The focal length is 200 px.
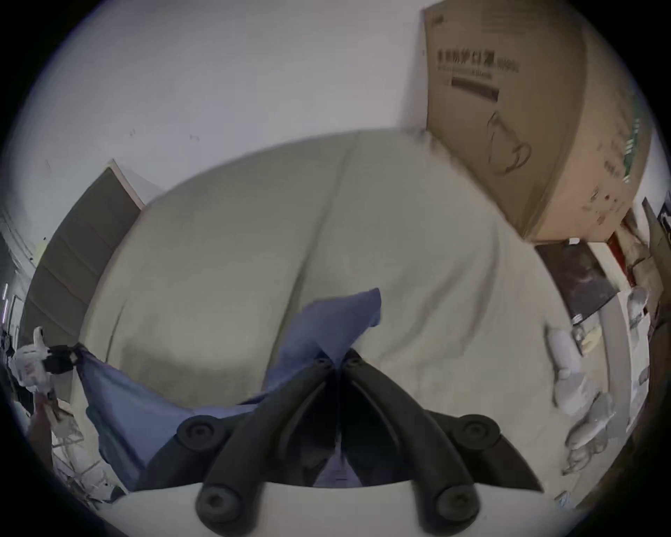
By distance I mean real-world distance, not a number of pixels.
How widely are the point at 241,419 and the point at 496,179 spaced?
1.685 feet

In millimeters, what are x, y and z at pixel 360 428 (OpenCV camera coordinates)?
(12, 75, 74)

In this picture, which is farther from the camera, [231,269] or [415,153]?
[415,153]

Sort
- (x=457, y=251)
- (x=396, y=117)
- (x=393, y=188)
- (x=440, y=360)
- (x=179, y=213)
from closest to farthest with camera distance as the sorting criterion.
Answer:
(x=440, y=360) < (x=457, y=251) < (x=393, y=188) < (x=179, y=213) < (x=396, y=117)

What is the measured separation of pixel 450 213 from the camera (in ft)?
1.01

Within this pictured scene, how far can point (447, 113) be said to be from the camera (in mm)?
410

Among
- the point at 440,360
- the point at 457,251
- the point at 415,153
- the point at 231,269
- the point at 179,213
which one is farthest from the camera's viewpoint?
the point at 179,213

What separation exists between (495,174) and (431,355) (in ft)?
1.30

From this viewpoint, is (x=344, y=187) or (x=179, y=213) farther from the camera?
(x=179, y=213)

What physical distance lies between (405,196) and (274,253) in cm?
25.9

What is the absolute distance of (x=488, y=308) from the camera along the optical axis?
0.20 m

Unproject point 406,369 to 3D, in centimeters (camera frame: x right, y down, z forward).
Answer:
(7.6, 10.9, 18.8)

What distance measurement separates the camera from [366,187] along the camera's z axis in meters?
0.38

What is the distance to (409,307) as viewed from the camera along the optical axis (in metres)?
0.23

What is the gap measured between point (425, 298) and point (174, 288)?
44.3 cm

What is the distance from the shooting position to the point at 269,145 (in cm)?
66.6

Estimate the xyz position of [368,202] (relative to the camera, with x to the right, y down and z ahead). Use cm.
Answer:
(6.0, -12.3, 35.0)

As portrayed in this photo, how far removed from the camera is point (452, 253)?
26.0 centimetres

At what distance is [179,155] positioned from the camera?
2.040 feet

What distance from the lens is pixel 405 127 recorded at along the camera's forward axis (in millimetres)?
605

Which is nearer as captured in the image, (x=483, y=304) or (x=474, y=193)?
(x=483, y=304)

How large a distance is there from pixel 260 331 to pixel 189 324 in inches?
5.59

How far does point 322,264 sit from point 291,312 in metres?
0.08
